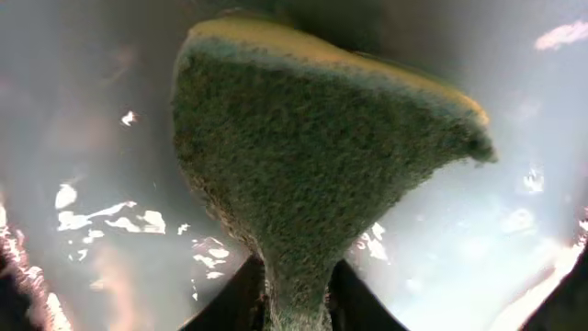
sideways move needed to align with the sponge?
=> right: 6 mm
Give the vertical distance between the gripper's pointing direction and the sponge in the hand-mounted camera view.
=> up: 50 mm
